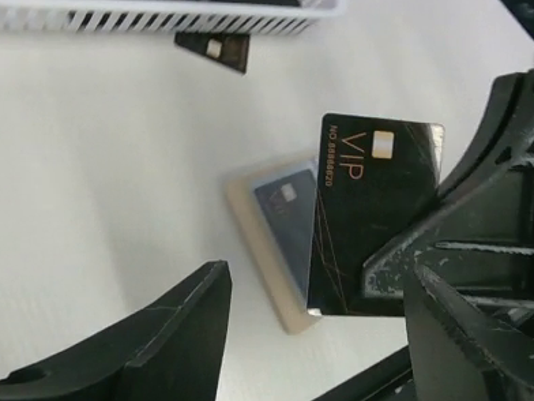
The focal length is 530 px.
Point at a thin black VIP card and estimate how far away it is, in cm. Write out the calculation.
Location: (378, 182)
Edges: (314, 212), (411, 222)
Size in the image = √((411 − 314)² + (222 − 212)²) = 98 px
Real size ≈ 4.1 cm
Depth = focal length × real size ÷ size in the image = 530 × 4.1 ÷ 98 = 22.2 cm
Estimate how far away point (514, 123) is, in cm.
22.5
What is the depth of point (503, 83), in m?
0.247
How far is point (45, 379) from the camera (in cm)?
6.8
